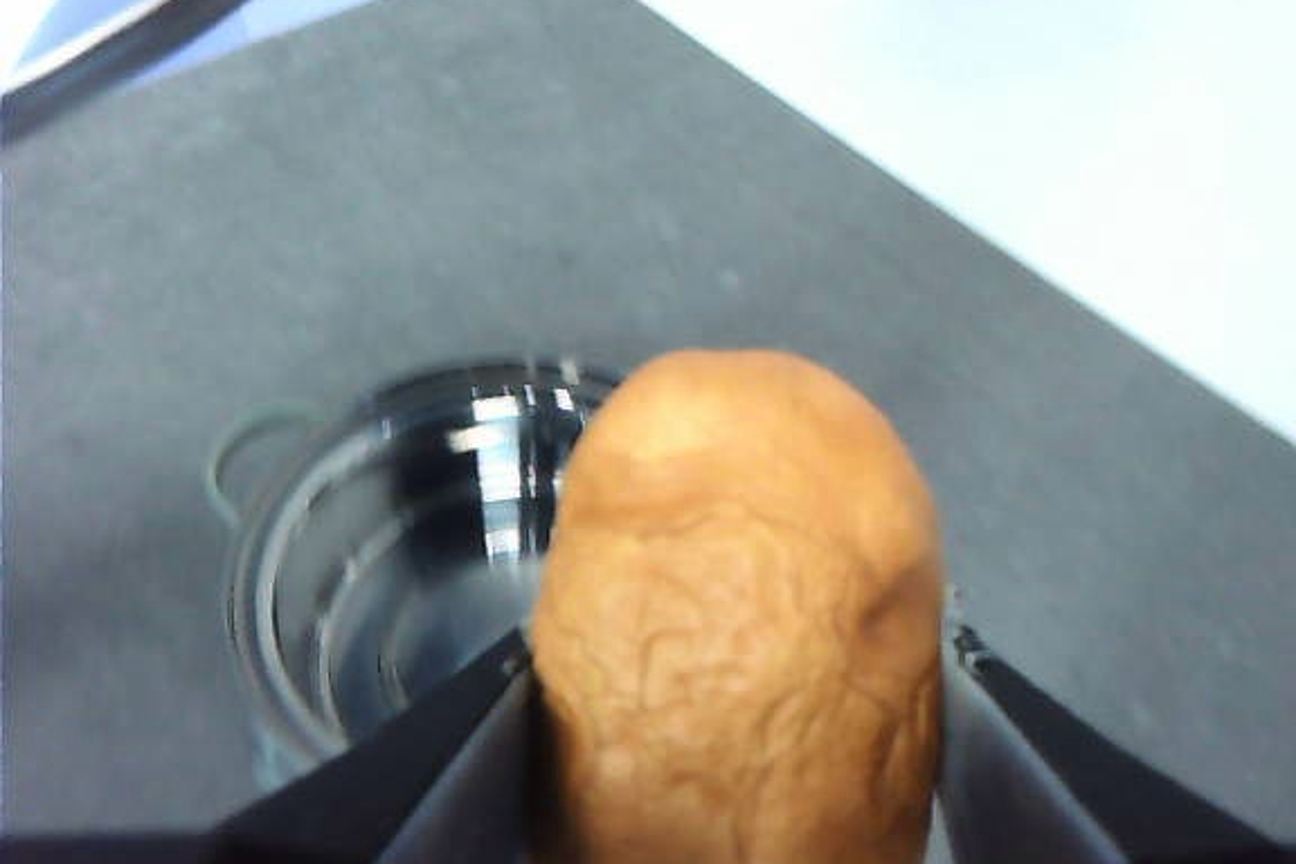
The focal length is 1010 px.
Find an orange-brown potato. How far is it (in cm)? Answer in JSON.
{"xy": [741, 617], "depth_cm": 10.3}
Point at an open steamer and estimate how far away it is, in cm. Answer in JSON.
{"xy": [385, 570], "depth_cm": 51.8}
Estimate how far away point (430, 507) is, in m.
0.527
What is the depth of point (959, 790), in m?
0.114
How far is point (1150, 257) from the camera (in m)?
0.755
